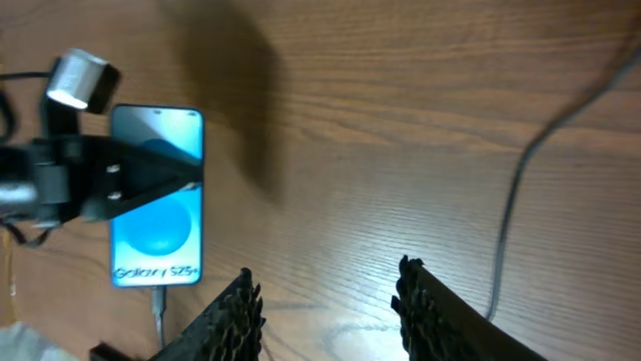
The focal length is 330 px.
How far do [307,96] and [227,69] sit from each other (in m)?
0.121

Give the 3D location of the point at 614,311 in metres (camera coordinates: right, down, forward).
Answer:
(0.222, 0.099, 0.242)

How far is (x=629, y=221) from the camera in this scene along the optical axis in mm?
234

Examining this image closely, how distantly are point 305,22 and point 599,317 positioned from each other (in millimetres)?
368

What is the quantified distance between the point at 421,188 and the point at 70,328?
0.732 m

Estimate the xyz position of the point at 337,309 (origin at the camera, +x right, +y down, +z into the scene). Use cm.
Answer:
(2.1, 14.1, 35.2)

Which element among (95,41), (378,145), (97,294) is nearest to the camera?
(378,145)

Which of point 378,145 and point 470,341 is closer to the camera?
point 470,341

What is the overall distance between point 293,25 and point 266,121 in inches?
4.29

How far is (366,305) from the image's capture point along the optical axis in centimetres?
33.5

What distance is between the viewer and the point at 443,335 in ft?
0.212

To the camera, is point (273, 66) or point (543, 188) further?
point (273, 66)

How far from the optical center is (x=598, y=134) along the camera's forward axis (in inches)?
9.43

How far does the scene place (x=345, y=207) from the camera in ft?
1.111

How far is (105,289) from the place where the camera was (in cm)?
56.6

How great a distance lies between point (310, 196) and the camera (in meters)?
0.357

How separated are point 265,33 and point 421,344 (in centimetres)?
36.7

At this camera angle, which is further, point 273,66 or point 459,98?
point 273,66

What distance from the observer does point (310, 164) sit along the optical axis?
0.354 metres

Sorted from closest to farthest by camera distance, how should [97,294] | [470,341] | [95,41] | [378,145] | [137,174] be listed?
1. [470,341]
2. [137,174]
3. [378,145]
4. [95,41]
5. [97,294]

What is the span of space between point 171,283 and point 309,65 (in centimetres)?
25.1

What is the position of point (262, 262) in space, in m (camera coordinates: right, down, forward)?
(-0.066, 0.101, 0.394)

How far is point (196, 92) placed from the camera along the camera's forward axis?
1.404 ft
